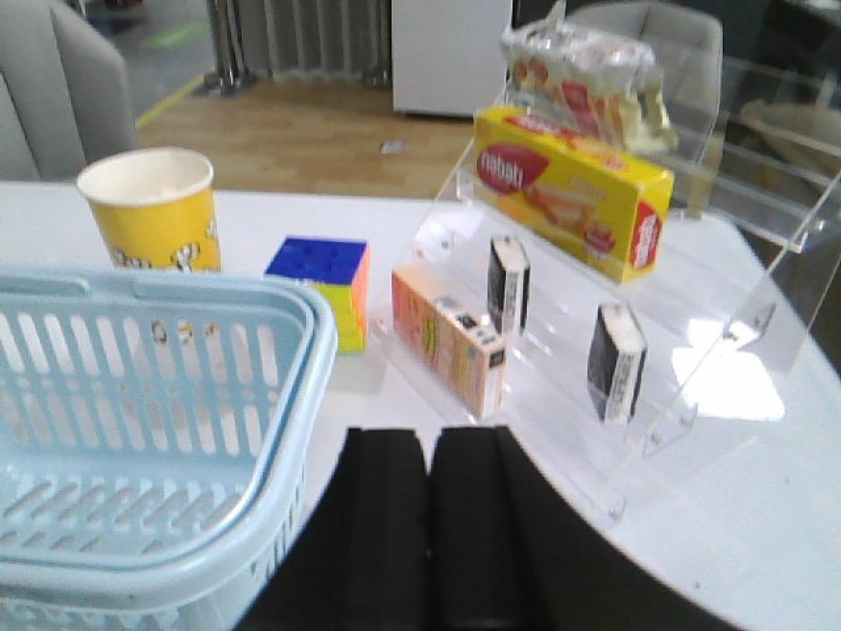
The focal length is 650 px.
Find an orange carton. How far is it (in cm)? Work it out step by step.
Pixel: (591, 197)
Edges: (545, 237), (587, 137)
Size in the image = √((587 − 545)² + (237 − 137)²) = 108 px
Actual size ≈ 8.9 cm
Depth = focal length × actual size ÷ size in the image = 650 × 8.9 ÷ 108 = 53.6 cm
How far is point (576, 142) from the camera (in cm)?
52.1
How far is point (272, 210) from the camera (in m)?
0.924
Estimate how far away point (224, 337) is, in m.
0.452
